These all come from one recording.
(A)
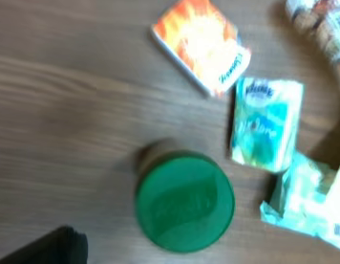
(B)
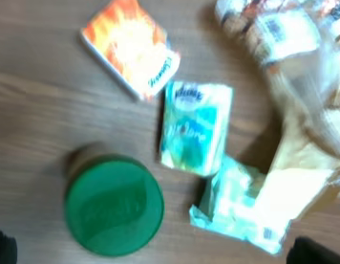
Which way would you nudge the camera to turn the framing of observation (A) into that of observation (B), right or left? Right
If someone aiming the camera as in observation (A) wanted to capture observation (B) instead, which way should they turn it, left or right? Right
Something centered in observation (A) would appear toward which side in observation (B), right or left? Left
